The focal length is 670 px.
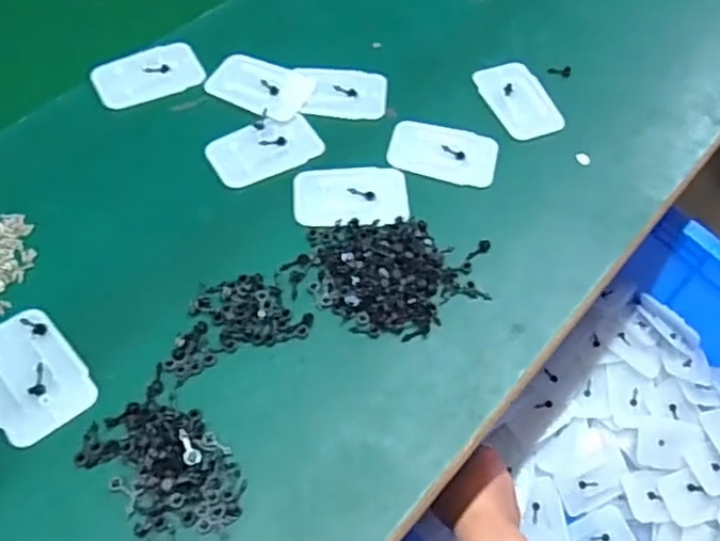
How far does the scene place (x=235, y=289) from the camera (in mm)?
383

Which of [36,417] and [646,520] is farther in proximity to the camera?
[646,520]

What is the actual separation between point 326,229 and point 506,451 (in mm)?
315

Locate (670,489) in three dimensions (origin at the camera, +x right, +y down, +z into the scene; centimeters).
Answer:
(27.8, 19.6, 59.2)

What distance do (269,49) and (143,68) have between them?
9.0 centimetres

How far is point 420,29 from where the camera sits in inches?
20.06

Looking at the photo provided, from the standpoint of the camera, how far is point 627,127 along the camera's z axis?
465 mm

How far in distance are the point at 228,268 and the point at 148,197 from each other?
0.074 m

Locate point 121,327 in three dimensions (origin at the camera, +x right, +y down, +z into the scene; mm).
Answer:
(-129, 30, 370)

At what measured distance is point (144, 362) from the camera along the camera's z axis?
359 millimetres

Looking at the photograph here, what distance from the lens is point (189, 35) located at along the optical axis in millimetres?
496

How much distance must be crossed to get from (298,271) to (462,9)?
0.897ft

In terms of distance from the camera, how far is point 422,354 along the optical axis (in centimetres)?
37.2

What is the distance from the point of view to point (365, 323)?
1.239 ft

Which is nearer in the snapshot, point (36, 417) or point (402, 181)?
point (36, 417)

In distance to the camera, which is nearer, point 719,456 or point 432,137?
point 432,137

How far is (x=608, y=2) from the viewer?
0.552 meters

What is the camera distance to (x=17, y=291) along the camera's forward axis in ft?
1.244

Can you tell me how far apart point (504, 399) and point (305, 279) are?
0.130 meters

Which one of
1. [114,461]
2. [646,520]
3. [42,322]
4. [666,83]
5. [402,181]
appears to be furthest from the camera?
[646,520]

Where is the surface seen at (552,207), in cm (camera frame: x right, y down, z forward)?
(12.6, -4.1, 43.3)

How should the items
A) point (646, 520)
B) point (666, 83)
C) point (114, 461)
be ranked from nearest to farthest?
point (114, 461), point (666, 83), point (646, 520)

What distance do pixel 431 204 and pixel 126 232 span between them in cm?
18.6
